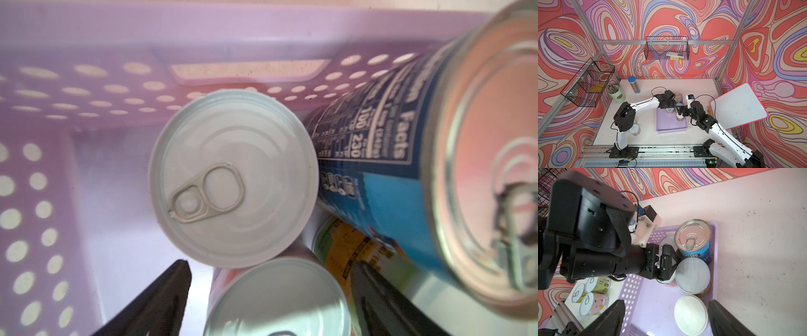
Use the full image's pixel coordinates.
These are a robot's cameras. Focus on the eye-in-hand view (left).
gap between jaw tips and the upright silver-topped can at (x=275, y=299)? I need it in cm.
Around 1.2 cm, I'd say.
